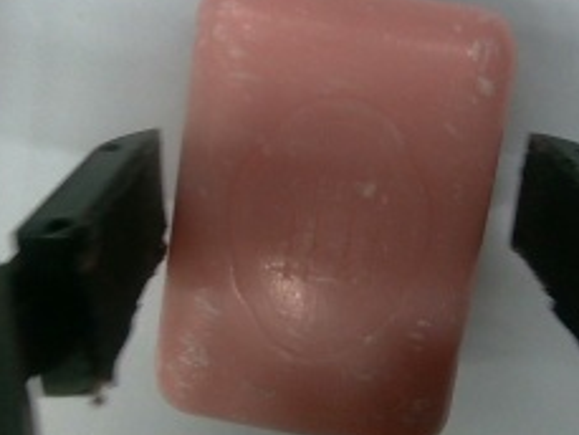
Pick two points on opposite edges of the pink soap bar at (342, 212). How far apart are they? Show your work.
Physical size ≈ 5.0 cm
Opposite edges: (179, 188), (481, 233)
Size in pixels = √((481 - 179)² + (233 - 188)²) = 305 px
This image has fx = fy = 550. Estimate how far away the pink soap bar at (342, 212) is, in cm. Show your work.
Distance = focal length × physical size / size in pixels = 550 × 5.0 / 305 = 9.0 cm
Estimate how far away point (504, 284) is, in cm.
11.8
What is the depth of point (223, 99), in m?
0.088
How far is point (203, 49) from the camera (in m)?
0.088
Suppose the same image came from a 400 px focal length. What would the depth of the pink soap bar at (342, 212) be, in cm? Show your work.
Distance = focal length × physical size / size in pixels = 400 × 5.0 / 305 = 6.6 cm
